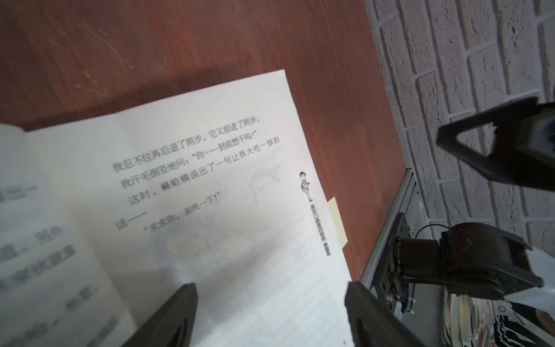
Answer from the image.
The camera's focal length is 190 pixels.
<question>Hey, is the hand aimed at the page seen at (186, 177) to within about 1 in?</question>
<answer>no</answer>
